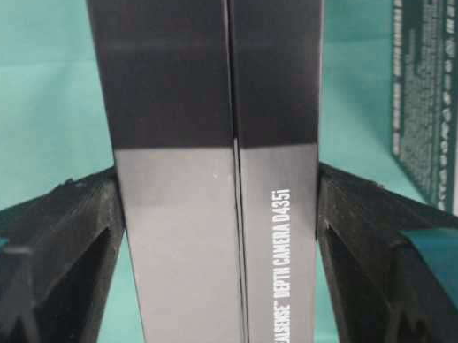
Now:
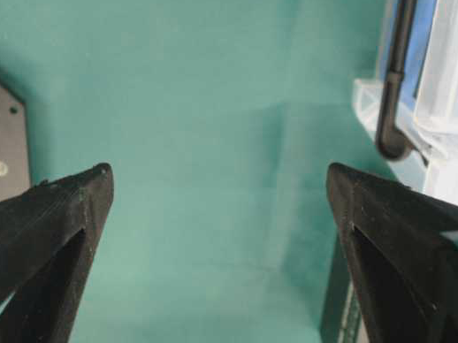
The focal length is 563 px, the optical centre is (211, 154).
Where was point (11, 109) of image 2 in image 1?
out of view
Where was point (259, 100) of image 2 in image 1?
out of view
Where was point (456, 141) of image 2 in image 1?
out of view
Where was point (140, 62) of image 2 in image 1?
out of view
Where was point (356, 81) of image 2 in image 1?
out of view
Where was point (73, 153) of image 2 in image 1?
out of view
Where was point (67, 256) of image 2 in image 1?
on the gripper
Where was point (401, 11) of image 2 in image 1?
out of view
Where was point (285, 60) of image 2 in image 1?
out of view
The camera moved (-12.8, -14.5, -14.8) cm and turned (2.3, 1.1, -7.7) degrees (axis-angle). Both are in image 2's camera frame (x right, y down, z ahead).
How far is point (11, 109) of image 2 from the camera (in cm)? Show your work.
Match in image 1: out of view, so can't triangulate
Estimated depth ~ 38.9 cm
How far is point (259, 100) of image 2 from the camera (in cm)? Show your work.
Match in image 1: out of view, so can't triangulate
Estimated depth ~ 40.6 cm
